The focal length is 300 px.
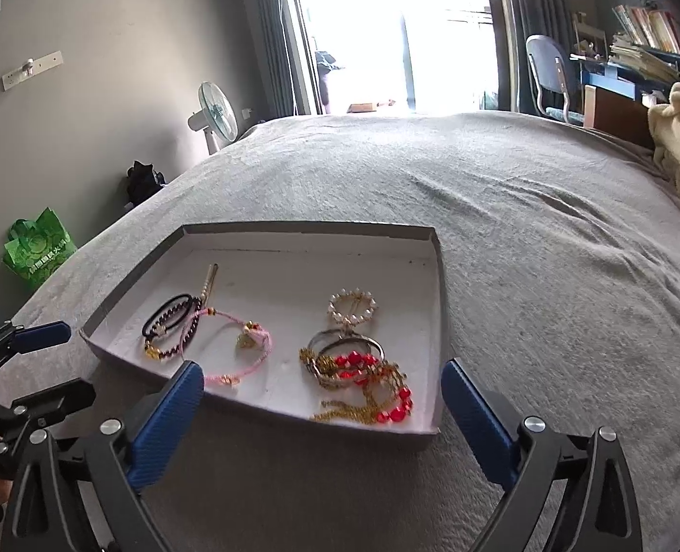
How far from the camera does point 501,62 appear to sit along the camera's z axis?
1.604 metres

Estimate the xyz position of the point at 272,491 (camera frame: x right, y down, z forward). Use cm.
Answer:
(-3.6, 12.1, 13.2)

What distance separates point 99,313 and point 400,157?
0.525m

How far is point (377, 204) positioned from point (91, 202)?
4.794ft

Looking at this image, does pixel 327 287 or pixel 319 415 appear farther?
pixel 327 287

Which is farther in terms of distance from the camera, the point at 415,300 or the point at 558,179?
the point at 558,179

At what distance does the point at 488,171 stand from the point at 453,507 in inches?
18.95

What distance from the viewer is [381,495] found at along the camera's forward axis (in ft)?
0.419

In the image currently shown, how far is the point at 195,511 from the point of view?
11.7 centimetres

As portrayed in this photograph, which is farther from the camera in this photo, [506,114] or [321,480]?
[506,114]

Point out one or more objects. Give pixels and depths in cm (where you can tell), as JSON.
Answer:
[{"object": "pearl ring", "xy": [352, 306]}, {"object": "shallow grey tray", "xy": [440, 303], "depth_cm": 20.1}, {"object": "green bag", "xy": [38, 250]}, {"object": "pink cord bracelet", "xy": [236, 347]}, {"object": "grey bedspread", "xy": [541, 255], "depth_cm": 26.2}, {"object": "dark beaded bracelet", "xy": [169, 321]}]

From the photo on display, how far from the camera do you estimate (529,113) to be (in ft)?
5.162

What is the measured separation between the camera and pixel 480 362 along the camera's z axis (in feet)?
0.615

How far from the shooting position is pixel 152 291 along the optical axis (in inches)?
11.10

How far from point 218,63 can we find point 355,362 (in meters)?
2.346

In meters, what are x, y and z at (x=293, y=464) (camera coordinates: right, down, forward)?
(-0.025, 0.109, 0.145)

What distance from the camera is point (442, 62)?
1923mm

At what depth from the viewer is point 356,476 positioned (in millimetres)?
138
